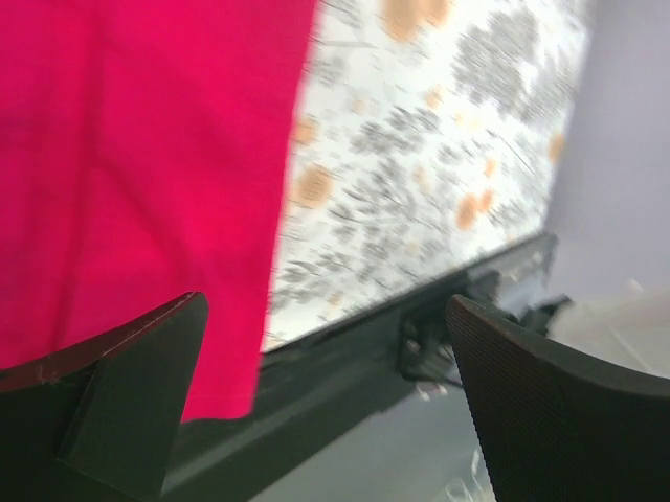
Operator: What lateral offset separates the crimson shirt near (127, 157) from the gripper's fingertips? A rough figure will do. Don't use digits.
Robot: Left: nine centimetres.
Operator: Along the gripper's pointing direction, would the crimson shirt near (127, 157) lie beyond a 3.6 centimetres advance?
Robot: Yes.
